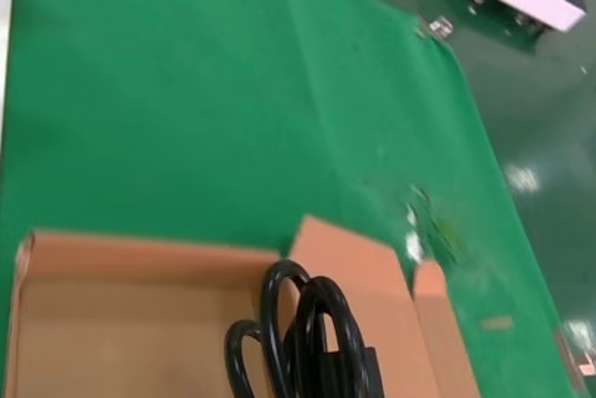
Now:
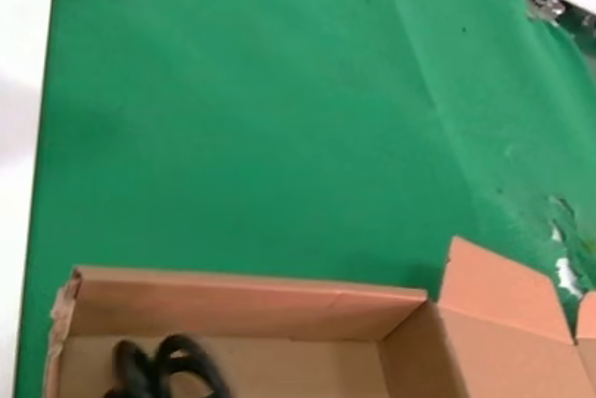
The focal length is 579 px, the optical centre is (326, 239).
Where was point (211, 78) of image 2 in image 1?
[134, 94]
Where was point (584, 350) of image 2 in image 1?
[419, 304]
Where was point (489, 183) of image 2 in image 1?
[358, 176]
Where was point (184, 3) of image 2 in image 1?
[115, 33]
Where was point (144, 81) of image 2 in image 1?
[82, 97]
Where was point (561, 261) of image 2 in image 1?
[410, 237]
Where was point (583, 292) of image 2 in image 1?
[423, 260]
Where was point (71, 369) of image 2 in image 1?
[27, 299]
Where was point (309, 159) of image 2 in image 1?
[209, 157]
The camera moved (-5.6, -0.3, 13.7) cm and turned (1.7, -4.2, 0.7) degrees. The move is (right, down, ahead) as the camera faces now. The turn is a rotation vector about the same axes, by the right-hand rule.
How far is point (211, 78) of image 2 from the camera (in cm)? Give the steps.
In image 1: (134, 94)
Lens distortion: small
With the camera's turn undone = (134, 94) rotated by (-1.7, 4.2, -0.7) degrees = (180, 117)
Shift in y = 117 - 78 = 39 px
Pixels from centre = 117 - 239 = -122 px
Depth = (focal length * move down - pixels from centre * move ahead) / shift = (579 * (-0.3) - (-122) * 13.7) / 39 = (-173.7 - (-1671.4)) / 39 = 1497.7 / 39 = 38.4 cm
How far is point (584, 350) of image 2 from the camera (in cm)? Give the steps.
In image 1: (419, 304)
Lens distortion: small
With the camera's turn undone = (419, 304) rotated by (-1.7, 4.2, -0.7) degrees = (464, 321)
Shift in x = 464 - 584 = -120 px
Pixels from centre = 464 - 326 = 138 px
Depth = (focal length * move right - pixels from centre * move ahead) / shift = (579 * (-5.6) - 138 * 13.7) / (-120) = (-3242.4 - 1890.6) / (-120) = -5133 / (-120) = 42.8 cm
